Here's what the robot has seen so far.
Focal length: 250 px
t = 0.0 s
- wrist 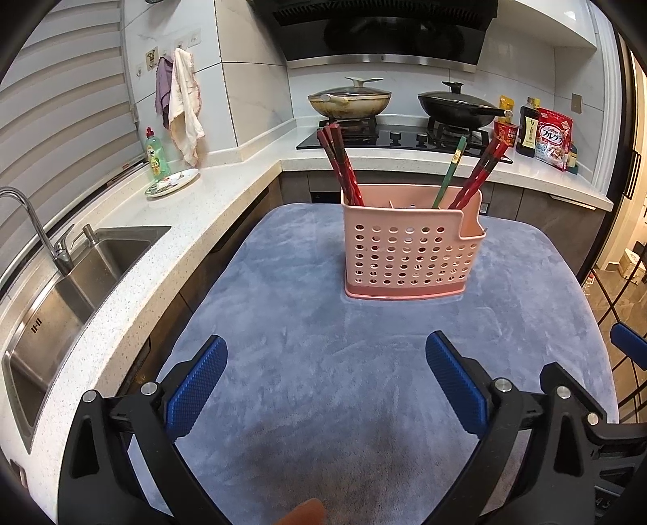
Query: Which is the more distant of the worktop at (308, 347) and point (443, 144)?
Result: point (443, 144)
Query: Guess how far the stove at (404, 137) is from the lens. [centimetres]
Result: 80
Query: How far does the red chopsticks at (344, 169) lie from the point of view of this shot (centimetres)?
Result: 28
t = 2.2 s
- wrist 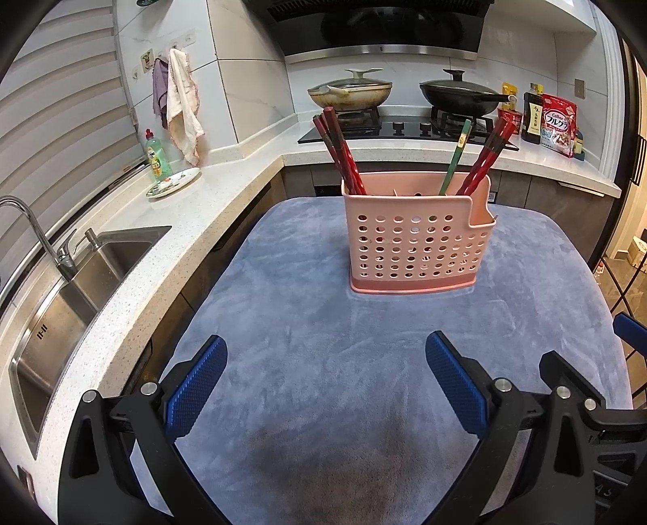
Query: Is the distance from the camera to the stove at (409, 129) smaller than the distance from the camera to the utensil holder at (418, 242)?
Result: Nope
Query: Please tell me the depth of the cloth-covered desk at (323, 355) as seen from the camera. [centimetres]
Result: 27
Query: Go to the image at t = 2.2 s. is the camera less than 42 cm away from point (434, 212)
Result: Yep
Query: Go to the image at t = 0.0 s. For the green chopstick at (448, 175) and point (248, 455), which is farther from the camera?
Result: green chopstick at (448, 175)
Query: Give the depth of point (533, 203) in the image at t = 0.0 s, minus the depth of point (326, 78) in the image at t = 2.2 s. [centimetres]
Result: -36
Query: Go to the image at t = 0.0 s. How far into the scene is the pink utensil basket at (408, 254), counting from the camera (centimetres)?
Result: 29
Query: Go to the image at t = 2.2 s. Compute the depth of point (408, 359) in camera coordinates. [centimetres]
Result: 25
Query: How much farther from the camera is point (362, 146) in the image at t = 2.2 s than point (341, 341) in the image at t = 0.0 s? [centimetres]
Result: 36
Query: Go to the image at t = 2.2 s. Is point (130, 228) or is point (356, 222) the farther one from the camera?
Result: point (130, 228)
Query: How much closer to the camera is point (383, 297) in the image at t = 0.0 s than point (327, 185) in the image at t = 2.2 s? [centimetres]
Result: 41
